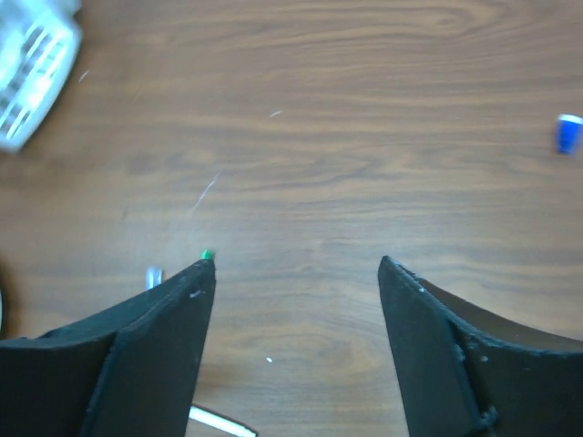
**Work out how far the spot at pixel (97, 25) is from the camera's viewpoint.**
It's roughly 479 mm from the lens.

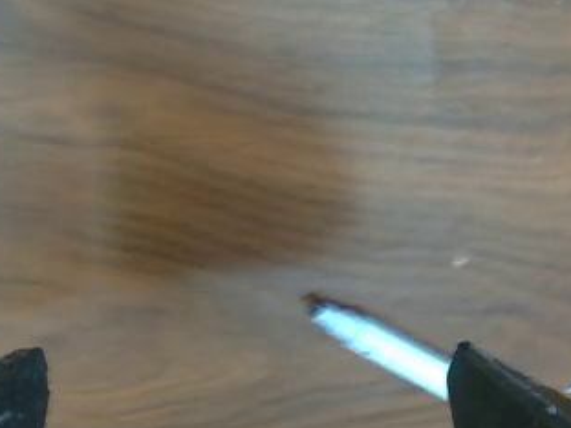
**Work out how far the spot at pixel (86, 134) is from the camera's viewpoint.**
It's roughly 168 mm from the lens.

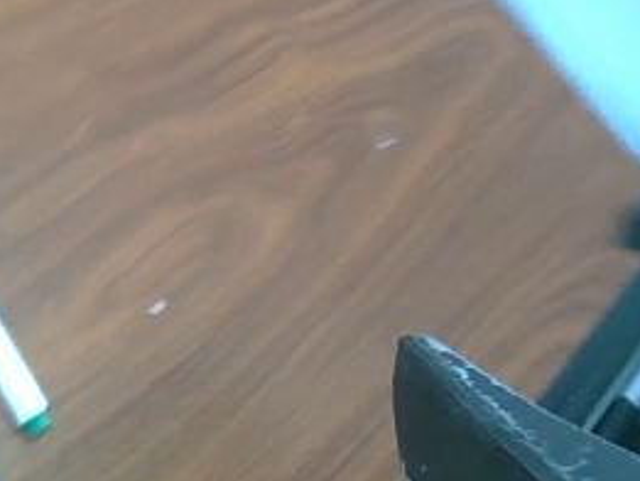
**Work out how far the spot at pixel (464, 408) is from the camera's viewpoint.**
It's roughly 118 mm from the lens.

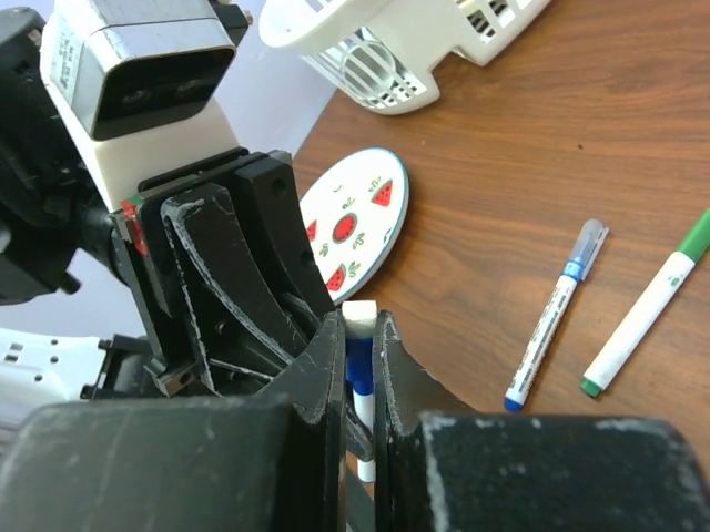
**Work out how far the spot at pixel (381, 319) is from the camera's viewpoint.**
It's roughly 137 mm from the lens.

